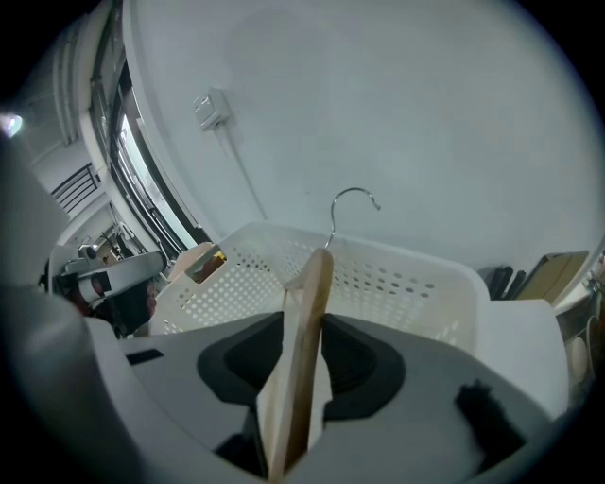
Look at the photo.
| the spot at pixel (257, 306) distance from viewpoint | 32.3 centimeters |
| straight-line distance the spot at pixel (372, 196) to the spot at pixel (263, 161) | 27.6 centimeters |
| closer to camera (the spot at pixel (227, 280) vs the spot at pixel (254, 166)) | The spot at pixel (227, 280) |
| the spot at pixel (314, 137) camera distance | 25.1 centimeters |
